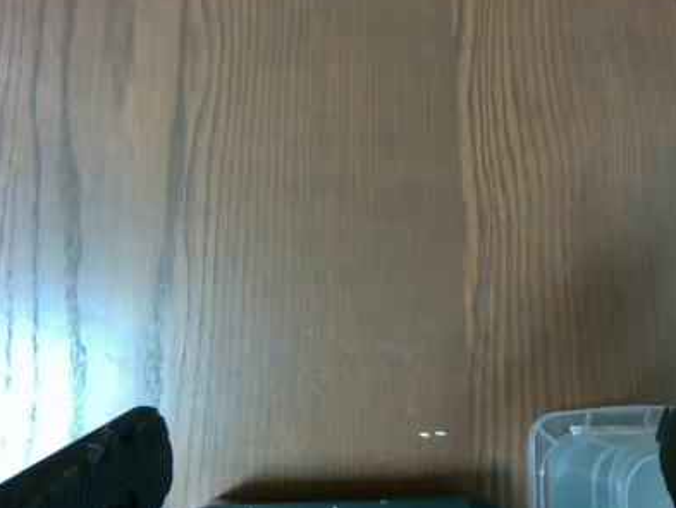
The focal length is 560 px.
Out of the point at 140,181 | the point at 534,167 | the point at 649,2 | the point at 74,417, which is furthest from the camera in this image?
the point at 649,2

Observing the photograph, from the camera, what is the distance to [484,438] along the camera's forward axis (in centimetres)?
36.2

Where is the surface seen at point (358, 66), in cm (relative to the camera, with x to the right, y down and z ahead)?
(1.6, -13.3, 39.4)

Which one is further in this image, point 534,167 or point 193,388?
point 534,167

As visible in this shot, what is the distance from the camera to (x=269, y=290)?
36.5 centimetres

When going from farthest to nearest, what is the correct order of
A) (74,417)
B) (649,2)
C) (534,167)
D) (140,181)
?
(649,2) → (534,167) → (140,181) → (74,417)

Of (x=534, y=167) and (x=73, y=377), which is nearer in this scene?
(x=73, y=377)

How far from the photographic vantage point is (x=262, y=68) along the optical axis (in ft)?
1.272

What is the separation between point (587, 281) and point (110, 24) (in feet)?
1.212

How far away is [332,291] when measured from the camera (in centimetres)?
36.8

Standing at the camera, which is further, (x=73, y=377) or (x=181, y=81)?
(x=181, y=81)

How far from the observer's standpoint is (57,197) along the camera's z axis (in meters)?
0.363

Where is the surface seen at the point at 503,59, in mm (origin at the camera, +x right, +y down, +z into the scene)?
(125, -147, 405)

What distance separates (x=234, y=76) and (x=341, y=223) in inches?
4.82

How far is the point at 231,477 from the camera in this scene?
0.346 metres

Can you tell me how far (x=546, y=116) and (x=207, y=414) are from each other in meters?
0.311

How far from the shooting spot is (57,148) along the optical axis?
1.207 feet

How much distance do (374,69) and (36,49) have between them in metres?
0.217

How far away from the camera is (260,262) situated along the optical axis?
368 millimetres

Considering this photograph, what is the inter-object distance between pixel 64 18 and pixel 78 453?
0.379m

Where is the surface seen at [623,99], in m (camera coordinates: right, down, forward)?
(0.224, -0.122, 0.409)

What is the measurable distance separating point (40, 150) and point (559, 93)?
0.358 m

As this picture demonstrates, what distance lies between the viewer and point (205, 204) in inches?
14.58
